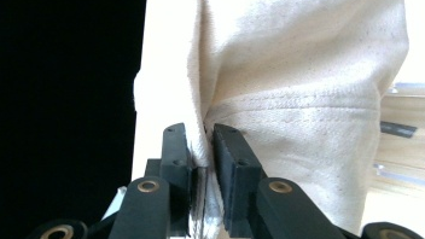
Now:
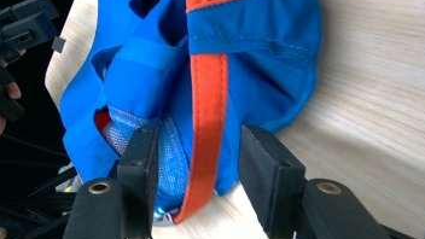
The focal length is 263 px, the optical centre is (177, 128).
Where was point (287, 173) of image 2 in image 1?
on the gripper
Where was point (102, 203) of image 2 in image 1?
on the gripper
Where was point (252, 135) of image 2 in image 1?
on the gripper
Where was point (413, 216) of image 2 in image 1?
out of view
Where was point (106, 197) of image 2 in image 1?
on the gripper
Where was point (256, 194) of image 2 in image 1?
on the gripper
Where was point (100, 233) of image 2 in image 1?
on the gripper
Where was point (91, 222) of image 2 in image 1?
on the gripper
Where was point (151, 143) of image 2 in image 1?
on the gripper
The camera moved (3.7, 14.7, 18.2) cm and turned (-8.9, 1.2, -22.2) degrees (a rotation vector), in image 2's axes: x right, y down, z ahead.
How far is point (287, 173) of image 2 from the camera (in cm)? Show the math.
Match in image 1: it moves with the camera, so can't triangulate
Estimated depth ≈ 6.9 cm
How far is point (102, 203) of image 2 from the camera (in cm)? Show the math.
Match in image 1: it moves with the camera, so can't triangulate
Estimated depth ≈ 6.2 cm
